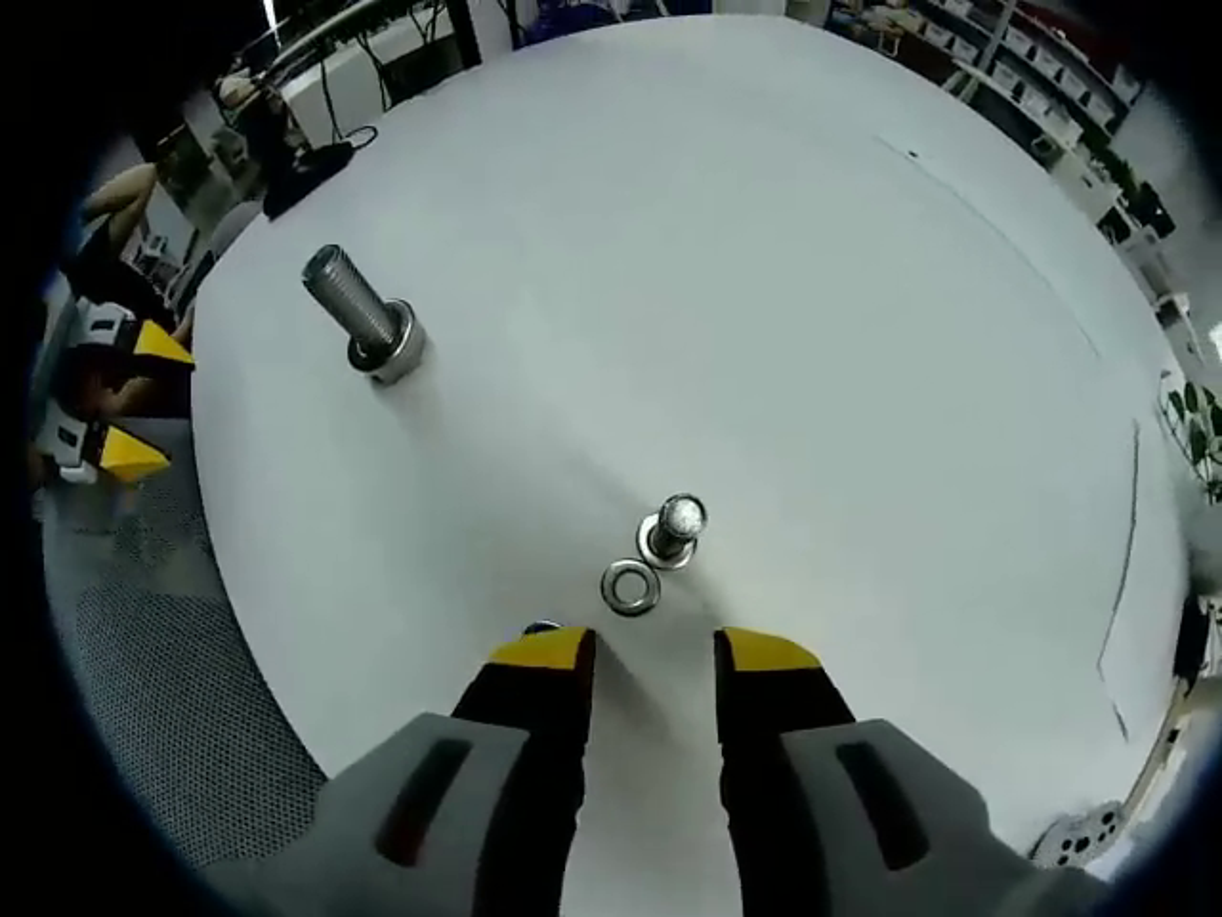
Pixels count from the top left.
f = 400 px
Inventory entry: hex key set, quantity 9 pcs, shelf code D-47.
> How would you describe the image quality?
Strong fisheye distortion with dark corners
> What's nearer the camera in this picture, the thick bolt near column 363, row 316 or the white table near column 764, row 249?
the thick bolt
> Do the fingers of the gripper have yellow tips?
Yes, the gripper's fingers have yellow tips.
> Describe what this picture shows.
A gripper reaches over a white table that holds metal bolts and a loose metal ring, with a cluttered room in the background.
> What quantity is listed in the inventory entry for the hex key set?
The listed quantity is 9 pcs.
> Checking: how far is the thin threaded stud near column 676, row 526 from my camera right now (mm)?
78 mm
